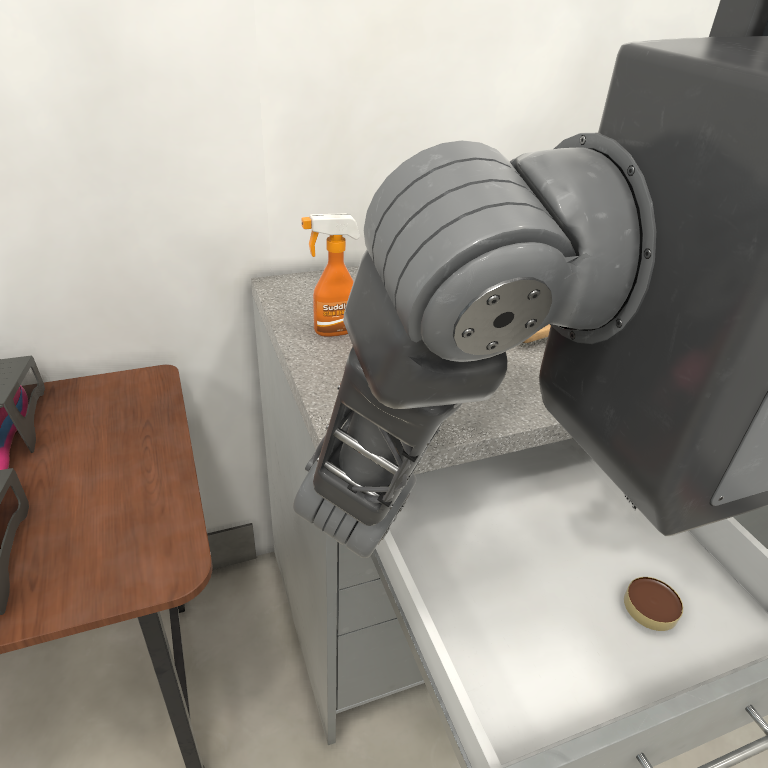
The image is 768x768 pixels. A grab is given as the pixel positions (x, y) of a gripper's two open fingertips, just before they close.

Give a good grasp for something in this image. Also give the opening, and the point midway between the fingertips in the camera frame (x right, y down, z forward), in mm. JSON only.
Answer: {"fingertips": [[621, 588], [684, 624]], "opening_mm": 90, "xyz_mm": [381, 315, 864]}

